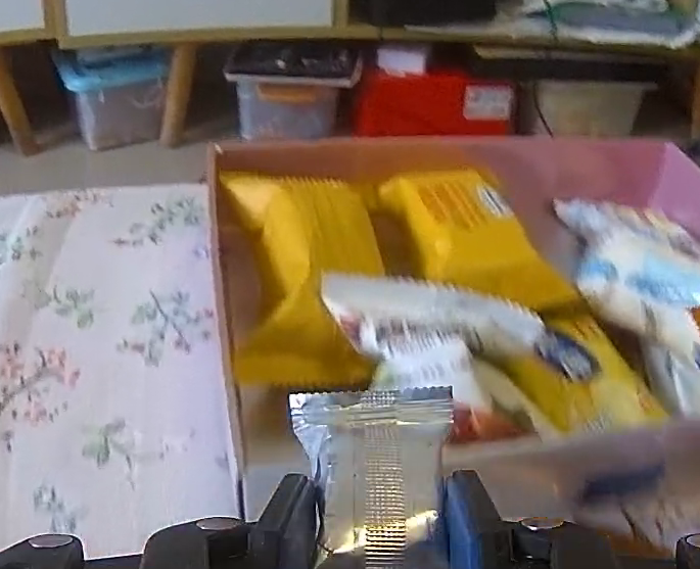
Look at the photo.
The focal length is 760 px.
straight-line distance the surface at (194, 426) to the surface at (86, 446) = 0.04 m.
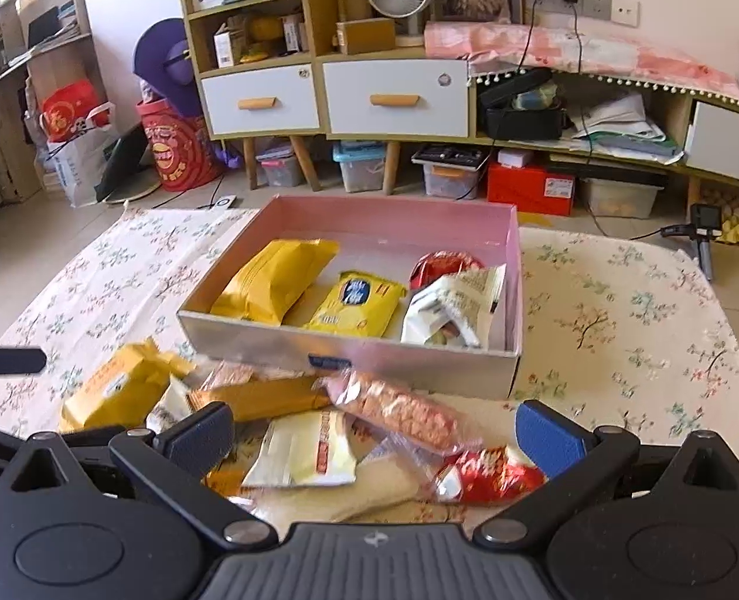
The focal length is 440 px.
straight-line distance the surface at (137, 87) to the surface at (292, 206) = 1.52 m.
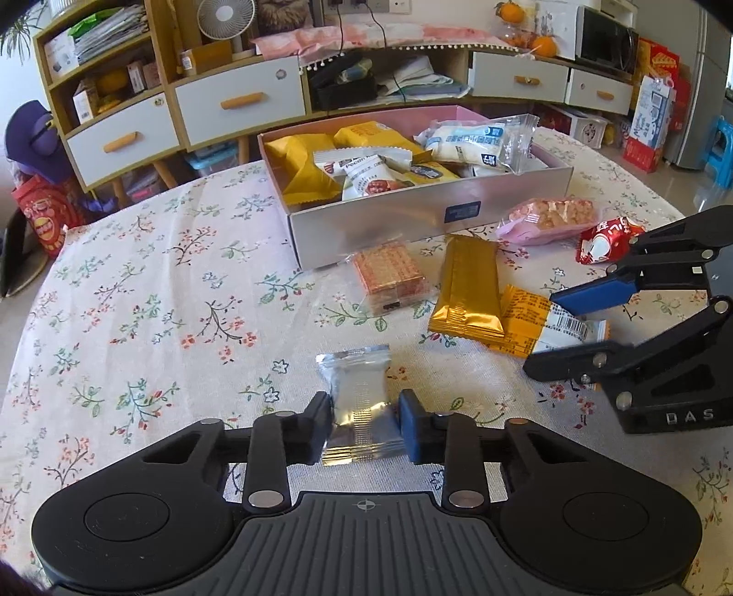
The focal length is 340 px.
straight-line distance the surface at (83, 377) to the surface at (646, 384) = 0.32 m.
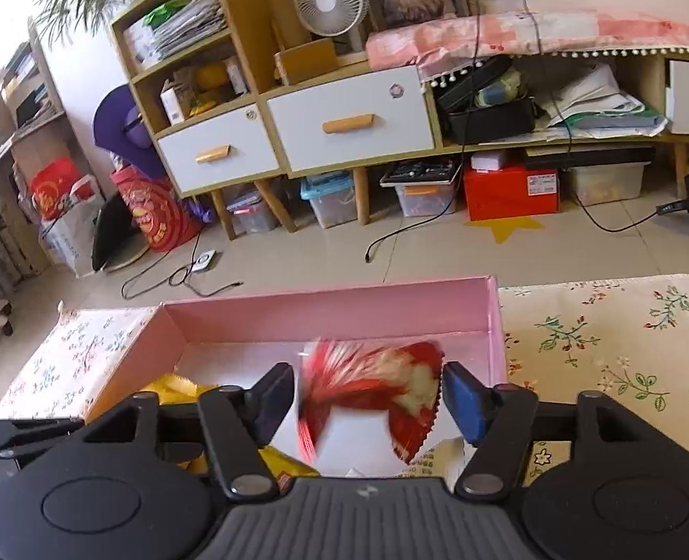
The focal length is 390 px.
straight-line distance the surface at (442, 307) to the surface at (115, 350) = 0.32 m.
